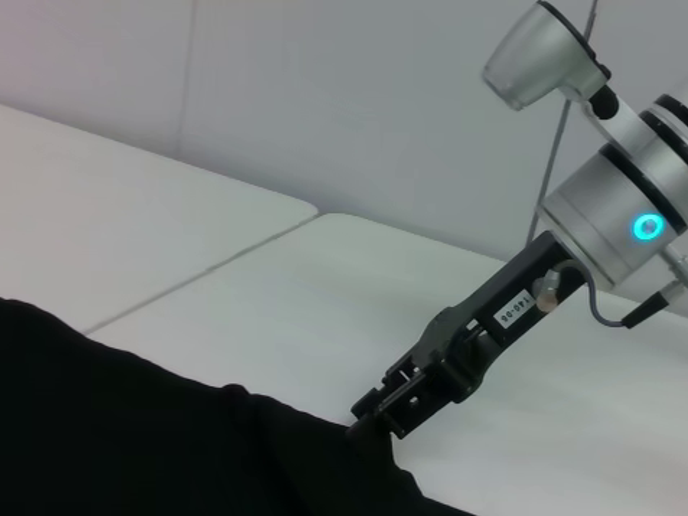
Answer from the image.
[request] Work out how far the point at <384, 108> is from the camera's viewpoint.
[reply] about 858 millimetres
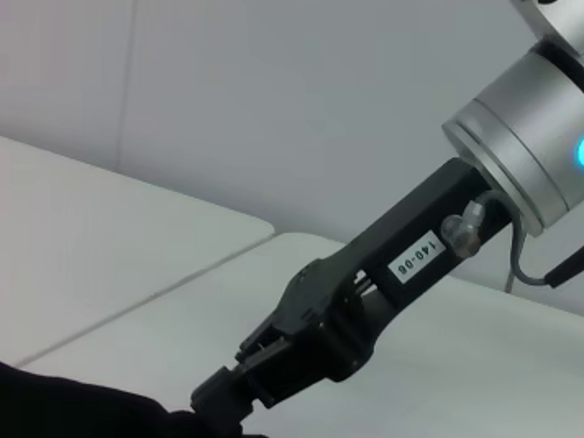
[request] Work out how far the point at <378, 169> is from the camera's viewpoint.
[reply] about 866 millimetres
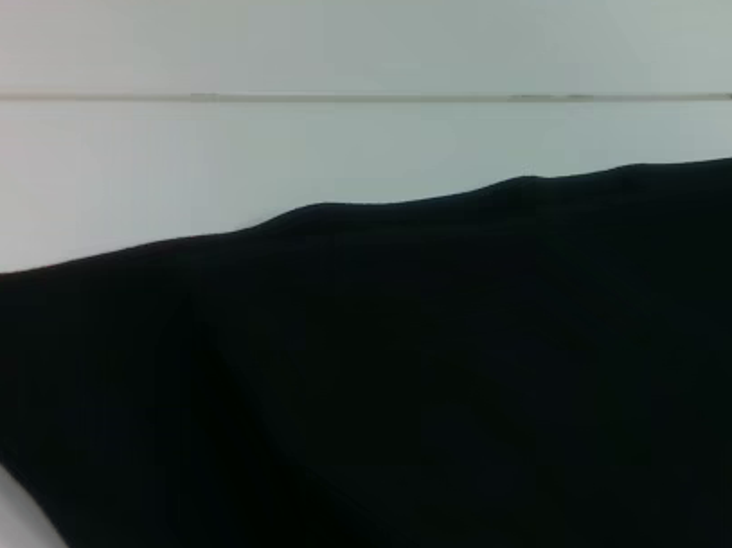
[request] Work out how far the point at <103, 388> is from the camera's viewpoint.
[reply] about 267 millimetres
